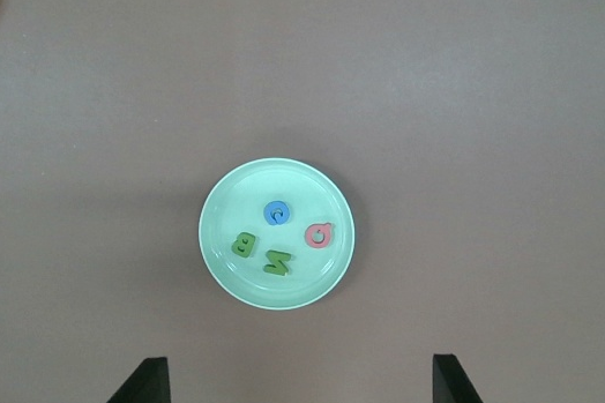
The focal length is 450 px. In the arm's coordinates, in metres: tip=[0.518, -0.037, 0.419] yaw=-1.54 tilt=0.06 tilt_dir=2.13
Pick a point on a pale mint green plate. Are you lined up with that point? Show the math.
Pale mint green plate: pixel (221, 266)
Where the gripper would land: (335, 200)
Error right in the image ≈ -0.151 m
Error up in the image ≈ -0.086 m
Image right, in the arm's axes = (cos(yaw), sin(yaw)) = (cos(-1.54), sin(-1.54)) = (0.031, -1.000)
Image up, in the arm's axes = (-sin(yaw), cos(yaw)) = (1.000, 0.031)
Move = error right × image right + error up × image up = -0.151 × (0.031, -1.000) + (-0.086) × (1.000, 0.031) = (-0.091, 0.148) m
New position = tip + move = (0.518, -0.037) + (-0.091, 0.148) = (0.427, 0.111) m
Distance to move = √((-0.091)² + 0.148²) = 0.174 m
Lined up (within 0.02 m)? 0.174 ≥ 0.02, so no
